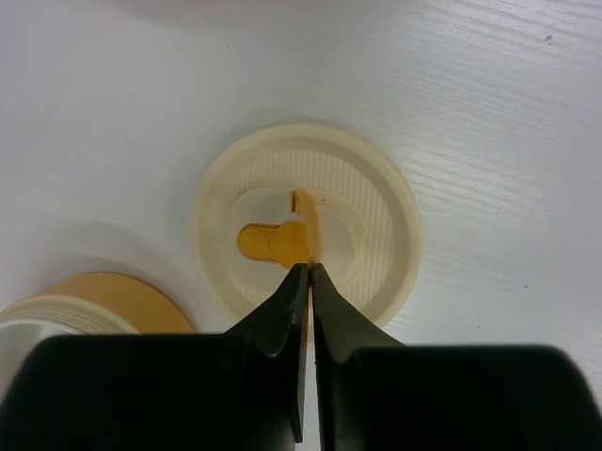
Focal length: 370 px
Depth comparison of the point at (0, 161) and the smaller cream lid @ (376, 225): the farther is the point at (0, 161).
In camera coordinates, the point at (574, 201) has a depth of 17.3 cm.
In the real scene, the point at (0, 161) and the smaller cream lid @ (376, 225) are separated by 21.9 cm, point to point.
From the viewpoint of this photo, the point at (377, 25) is 16.5 cm away.
The distance from the camera to the point at (107, 301) comes out to 18.6 cm.
In this image, the depth of the point at (217, 184) is roughly 19.0 cm.
